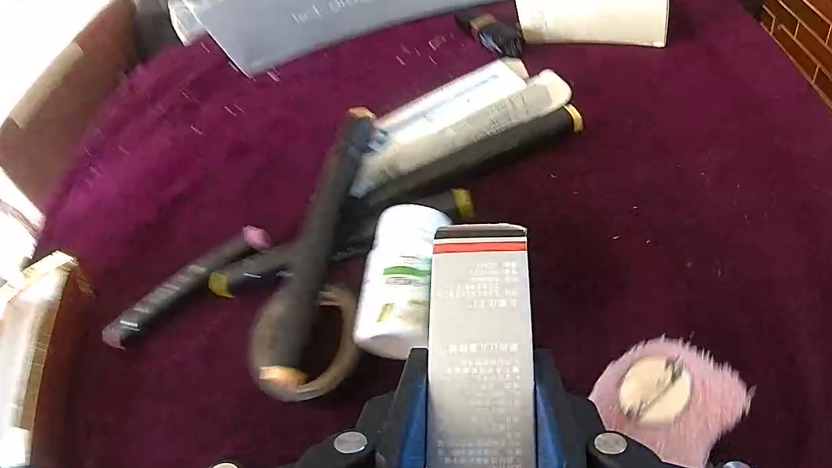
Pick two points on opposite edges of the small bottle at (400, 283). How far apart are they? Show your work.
Actual span ~ 6.4 cm
Opposite edges: (385, 357), (416, 205)
Span in pixels = sqrt((416 - 385)**2 + (357 - 205)**2) = 155 px
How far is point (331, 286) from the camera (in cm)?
18.3
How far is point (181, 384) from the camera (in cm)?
19.2
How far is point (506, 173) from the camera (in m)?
0.214
